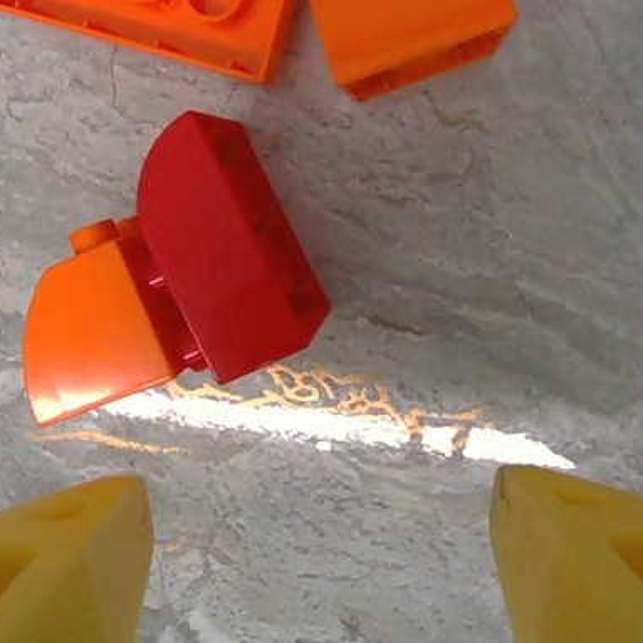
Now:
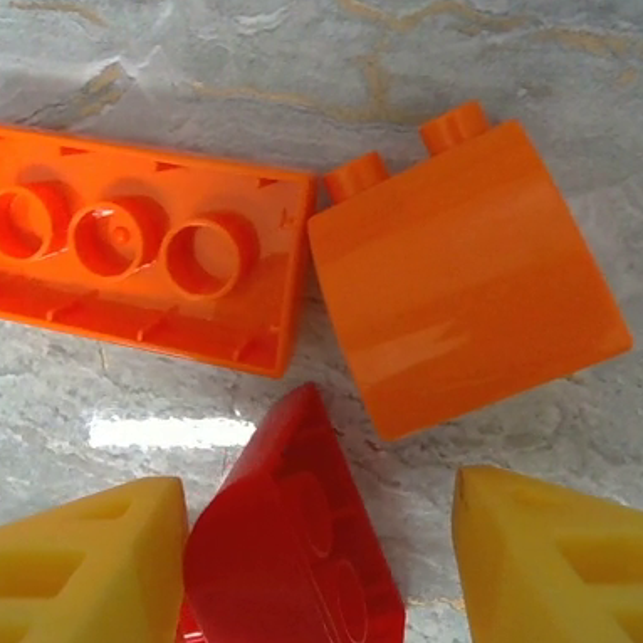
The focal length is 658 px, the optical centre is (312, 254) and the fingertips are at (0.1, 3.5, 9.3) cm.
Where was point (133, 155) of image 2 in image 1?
out of view
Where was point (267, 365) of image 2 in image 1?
[254, 73]
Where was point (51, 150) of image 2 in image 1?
out of view
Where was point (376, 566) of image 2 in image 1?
[306, 274]
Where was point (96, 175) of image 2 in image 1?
out of view
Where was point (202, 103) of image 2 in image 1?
out of view
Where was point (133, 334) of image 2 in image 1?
[150, 42]
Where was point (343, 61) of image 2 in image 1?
out of view
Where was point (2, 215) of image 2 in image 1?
out of view
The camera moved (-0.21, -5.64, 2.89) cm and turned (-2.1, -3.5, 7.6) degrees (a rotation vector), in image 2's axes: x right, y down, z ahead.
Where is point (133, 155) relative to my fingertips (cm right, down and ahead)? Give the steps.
In image 1: out of view, so can't triangulate
Depth ≈ 9.8 cm
Right of the camera = (x − centre x) × depth / focal length = (133 − 312) × 9.8 / 658 = -2.7 cm
Down from the camera = (y − centre y) × depth / focal length = (155 − 254) × 9.8 / 658 = -1.5 cm
From the fingertips = (right, down, depth) − fingertips = (-2.7, -1.5, 9.8) − (0.1, 3.5, 9.3) = (-2.8, -5.0, 0.5) cm
Would the fingertips close on that exact spot? no
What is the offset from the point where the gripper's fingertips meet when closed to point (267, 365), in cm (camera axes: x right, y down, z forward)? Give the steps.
In image 1: (254, 73)
Lens distortion: small
With the camera's turn undone = (254, 73) rotated by (2.1, 3.5, -7.6) degrees = (269, 54)
Disparity in y = 54 − 365 = -311 px
Pixels from centre = 54 − 254 = -200 px
Depth = (focal length × move down − pixels from centre × move ahead) / disparity = (658 × (-5.64) − (-200) × 2.89) / (-311) = (-3711.12 − (-578)) / (-311) = -3133.12 / (-311) = 10.1 cm
Right of the camera = (x − centre x) × depth / focal length = (267 − 312) × 10.1 / 658 = -0.7 cm
Down from the camera = (y − centre y) × depth / focal length = (365 − 254) × 10.1 / 658 = 1.7 cm
From the fingertips = (right, down, depth) − fingertips = (-0.7, 1.7, 10.1) − (0.1, 3.5, 9.3) = (-0.8, -1.8, 0.8) cm
Would the fingertips close on that exact spot? maybe
